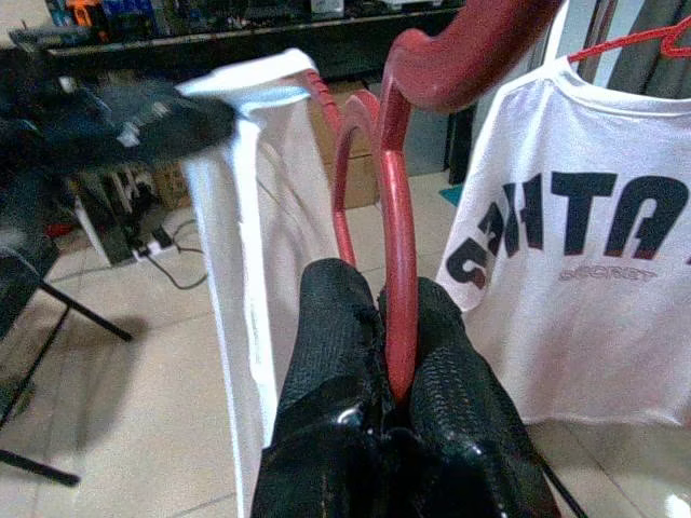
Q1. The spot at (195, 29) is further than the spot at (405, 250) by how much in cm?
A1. 119.5 centimetres

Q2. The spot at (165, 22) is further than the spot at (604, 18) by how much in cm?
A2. 78.4 centimetres

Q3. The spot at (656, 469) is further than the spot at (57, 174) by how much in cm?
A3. 69.1 centimetres

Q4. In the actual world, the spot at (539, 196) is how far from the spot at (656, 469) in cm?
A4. 72.9 centimetres

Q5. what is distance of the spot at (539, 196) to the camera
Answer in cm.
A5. 51.2 centimetres

